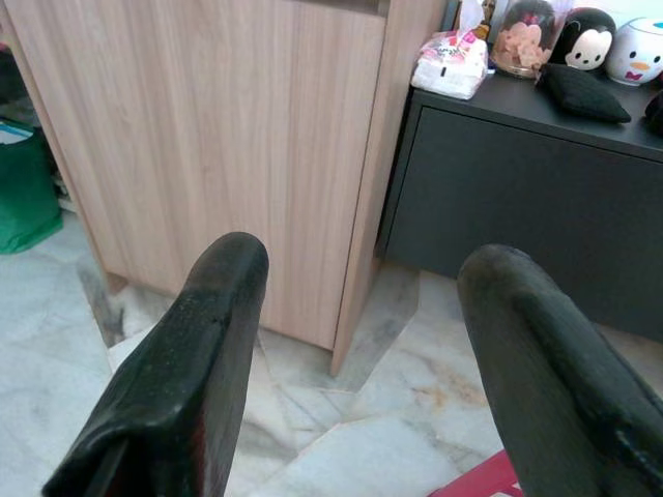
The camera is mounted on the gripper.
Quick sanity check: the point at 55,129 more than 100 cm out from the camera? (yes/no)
no
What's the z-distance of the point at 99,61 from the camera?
59.1 cm
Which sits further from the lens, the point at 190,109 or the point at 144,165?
the point at 144,165
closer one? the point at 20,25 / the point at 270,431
the point at 20,25
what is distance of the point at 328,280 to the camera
72.3 cm
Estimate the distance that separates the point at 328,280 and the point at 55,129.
52.7 cm
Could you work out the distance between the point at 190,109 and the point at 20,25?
26.9 cm
